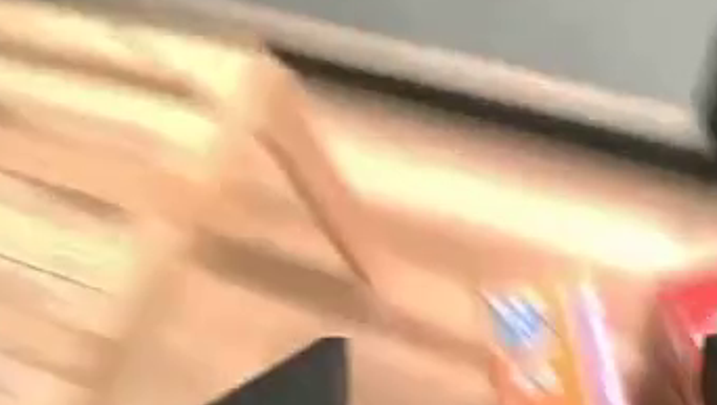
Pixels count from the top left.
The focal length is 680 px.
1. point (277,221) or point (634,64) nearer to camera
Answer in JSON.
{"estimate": "point (277,221)"}
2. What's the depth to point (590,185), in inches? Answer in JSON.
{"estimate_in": 14.6}
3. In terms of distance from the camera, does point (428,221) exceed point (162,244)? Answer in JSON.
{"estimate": true}
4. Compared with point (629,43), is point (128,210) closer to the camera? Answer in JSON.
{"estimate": true}
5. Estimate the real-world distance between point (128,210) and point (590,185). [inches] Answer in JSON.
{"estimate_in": 9.8}
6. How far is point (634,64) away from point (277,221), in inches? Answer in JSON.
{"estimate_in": 45.6}
